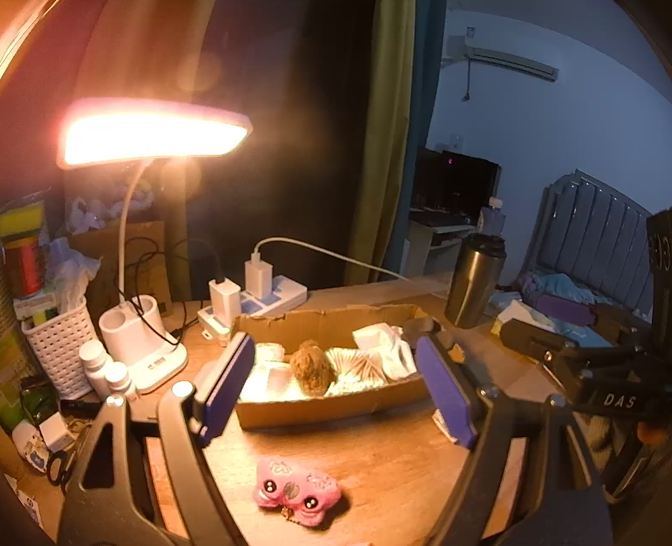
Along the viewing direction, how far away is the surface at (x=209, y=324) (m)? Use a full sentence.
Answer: The surface at (x=209, y=324) sits 0.34 meters from the camera.
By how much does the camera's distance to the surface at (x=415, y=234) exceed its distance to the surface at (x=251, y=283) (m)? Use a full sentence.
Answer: Compared with the surface at (x=251, y=283), the surface at (x=415, y=234) is farther from the lens by 0.81 meters.
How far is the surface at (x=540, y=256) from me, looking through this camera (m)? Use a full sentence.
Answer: In this image, the depth of the surface at (x=540, y=256) is roughly 1.57 meters.
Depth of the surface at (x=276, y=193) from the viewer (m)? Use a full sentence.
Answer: Seen from the camera, the surface at (x=276, y=193) lies at a depth of 0.80 meters.
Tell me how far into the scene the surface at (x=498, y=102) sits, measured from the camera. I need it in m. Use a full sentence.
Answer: The surface at (x=498, y=102) sits 1.40 meters from the camera.
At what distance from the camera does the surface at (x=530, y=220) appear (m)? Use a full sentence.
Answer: In this image, the depth of the surface at (x=530, y=220) is roughly 1.58 meters.
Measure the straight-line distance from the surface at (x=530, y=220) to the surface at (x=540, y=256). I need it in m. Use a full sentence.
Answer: Measured in 3D, the distance from the surface at (x=530, y=220) to the surface at (x=540, y=256) is 0.30 meters.
